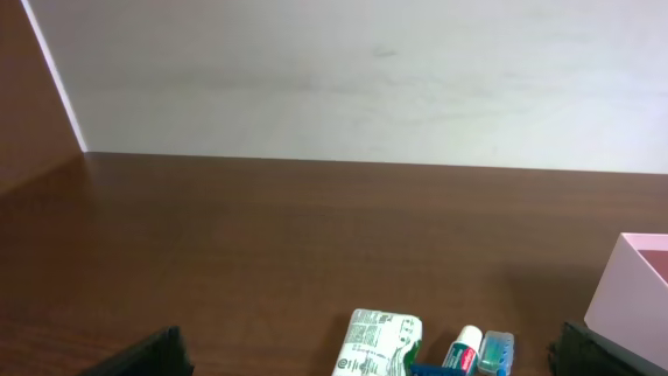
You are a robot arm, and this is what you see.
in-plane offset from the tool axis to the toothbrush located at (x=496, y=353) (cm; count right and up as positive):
9.3, -14.9
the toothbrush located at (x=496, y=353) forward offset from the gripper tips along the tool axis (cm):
13.7
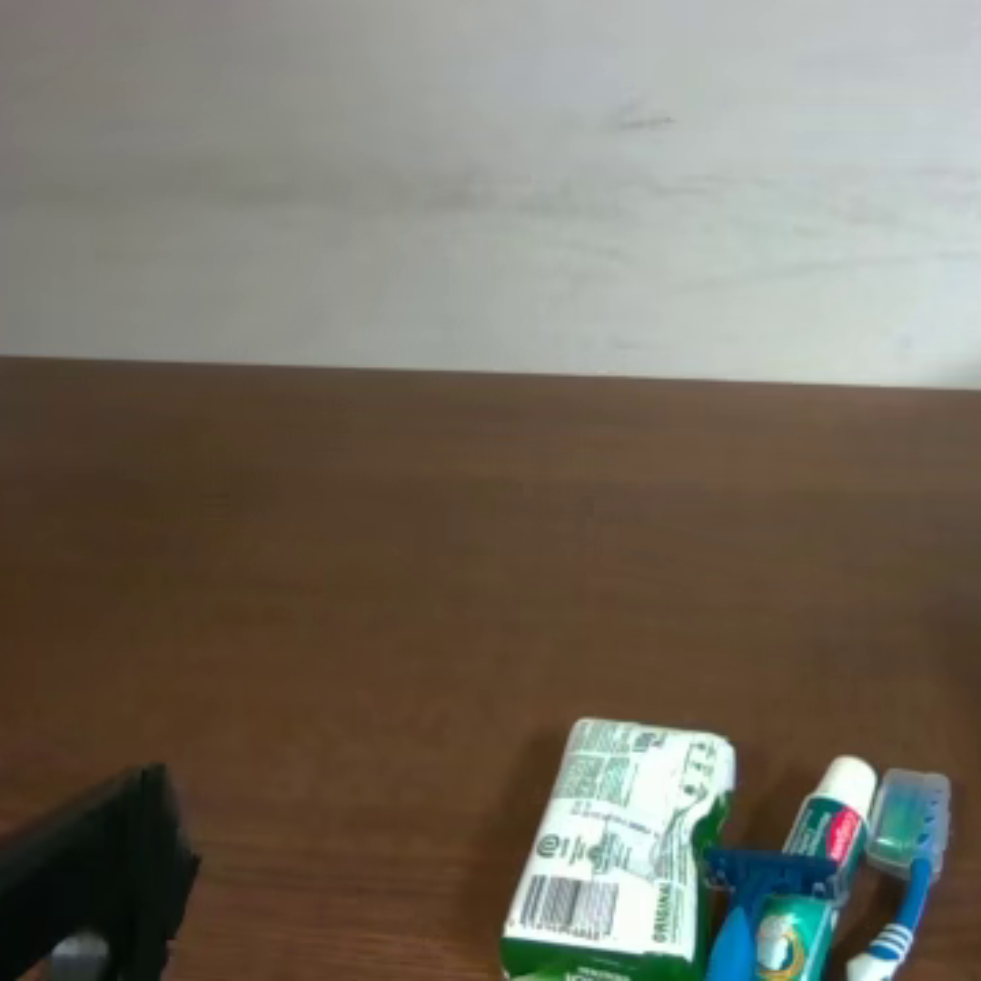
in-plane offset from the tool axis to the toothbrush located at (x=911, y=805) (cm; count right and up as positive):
9.6, -14.6
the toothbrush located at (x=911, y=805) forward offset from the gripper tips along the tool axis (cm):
14.3
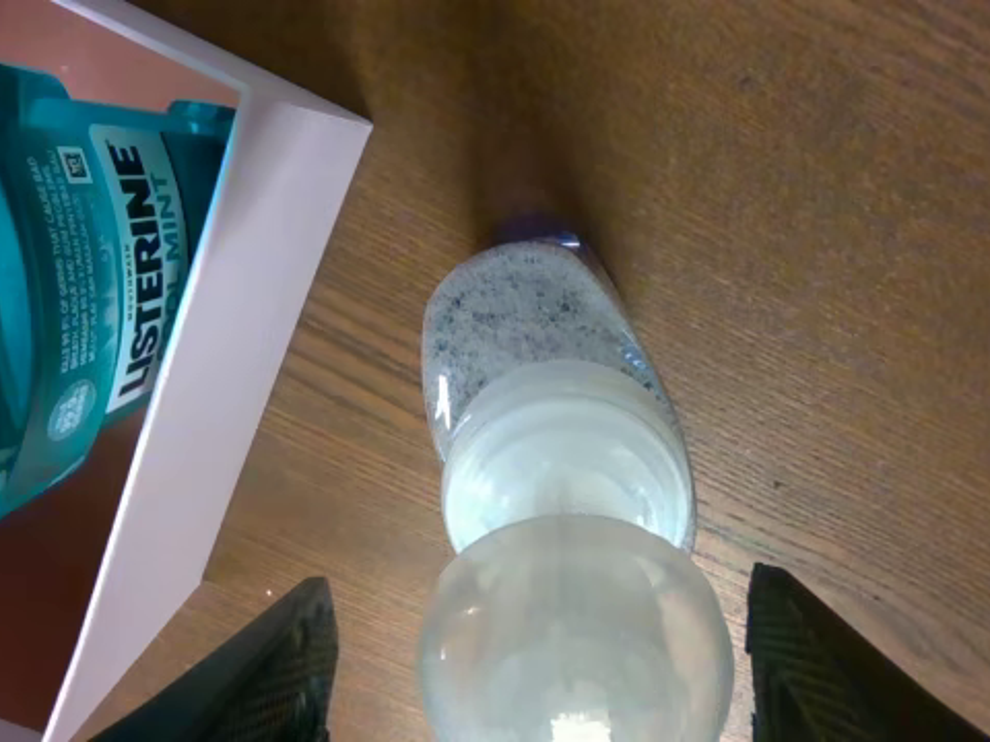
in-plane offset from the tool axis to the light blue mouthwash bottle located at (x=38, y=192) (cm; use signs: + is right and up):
-7.4, 5.3
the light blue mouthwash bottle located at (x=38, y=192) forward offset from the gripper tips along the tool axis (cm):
3.2
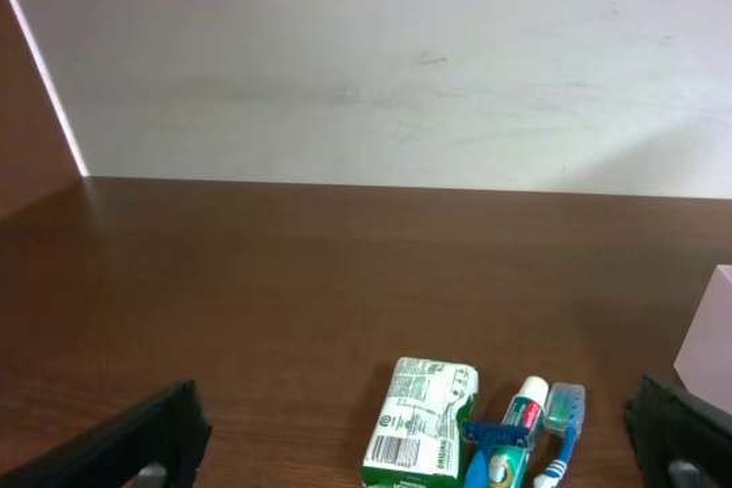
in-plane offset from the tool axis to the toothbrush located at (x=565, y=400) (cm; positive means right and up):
9.6, -14.6
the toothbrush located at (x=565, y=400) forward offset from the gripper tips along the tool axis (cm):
14.3
